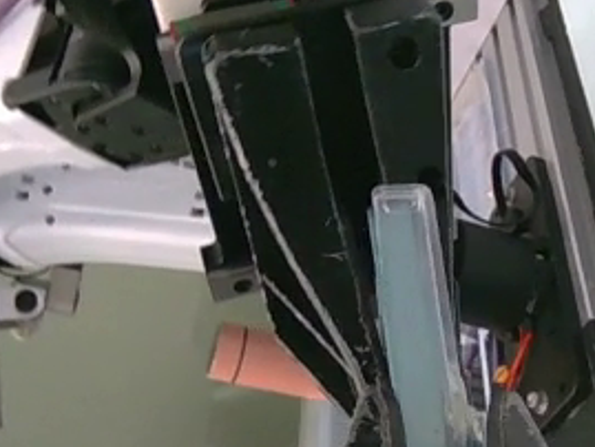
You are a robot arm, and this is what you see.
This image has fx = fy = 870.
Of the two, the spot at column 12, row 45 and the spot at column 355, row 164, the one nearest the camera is the spot at column 355, row 164.
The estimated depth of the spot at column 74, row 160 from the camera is 39.8 centimetres.
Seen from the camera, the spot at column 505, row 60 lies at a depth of 71.0 centimetres.
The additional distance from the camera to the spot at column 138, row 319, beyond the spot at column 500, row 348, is 101.2 centimetres.
